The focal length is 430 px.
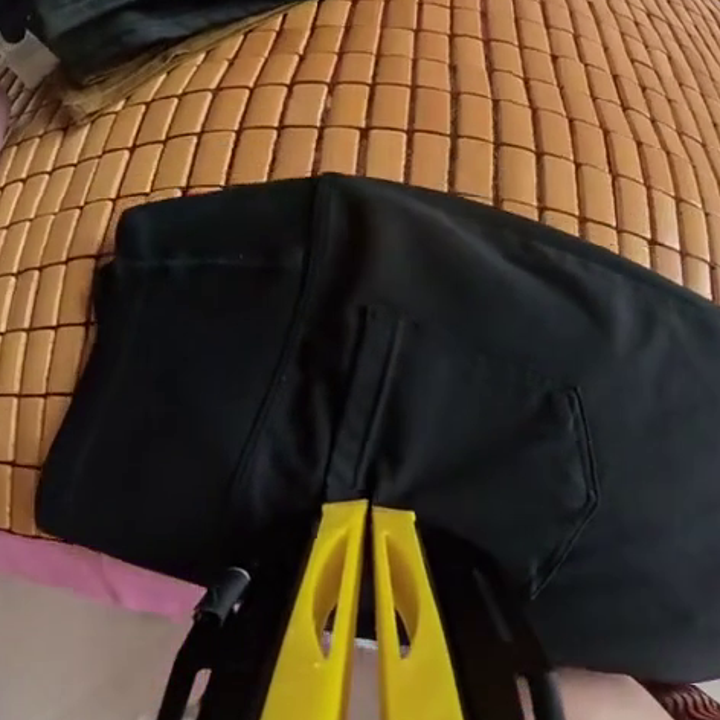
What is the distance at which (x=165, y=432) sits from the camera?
20.9 centimetres

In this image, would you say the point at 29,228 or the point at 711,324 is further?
the point at 29,228

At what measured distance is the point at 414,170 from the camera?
0.831ft

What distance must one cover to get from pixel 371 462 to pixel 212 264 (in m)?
0.139

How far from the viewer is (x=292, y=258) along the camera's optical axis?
0.743ft

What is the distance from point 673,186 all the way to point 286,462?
32.2cm

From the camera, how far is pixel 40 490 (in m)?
0.209

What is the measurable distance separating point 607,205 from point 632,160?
0.056 meters

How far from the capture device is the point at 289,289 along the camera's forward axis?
0.729ft

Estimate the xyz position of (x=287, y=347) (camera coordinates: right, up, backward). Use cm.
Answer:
(-3.5, 0.7, -21.3)

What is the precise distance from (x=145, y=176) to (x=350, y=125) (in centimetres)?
13.2

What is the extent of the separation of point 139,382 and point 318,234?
0.400ft

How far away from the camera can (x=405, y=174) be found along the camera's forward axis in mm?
255

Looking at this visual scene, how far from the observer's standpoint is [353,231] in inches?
8.76

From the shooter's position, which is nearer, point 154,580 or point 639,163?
point 154,580

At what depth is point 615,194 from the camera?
252 millimetres

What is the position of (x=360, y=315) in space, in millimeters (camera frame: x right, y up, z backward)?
(0, 22, -209)

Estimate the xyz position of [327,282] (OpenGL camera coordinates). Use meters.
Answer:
(-0.016, 0.039, -0.219)

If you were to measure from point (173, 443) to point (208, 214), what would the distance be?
0.130m

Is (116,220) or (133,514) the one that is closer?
(133,514)

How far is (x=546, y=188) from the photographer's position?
9.86 inches
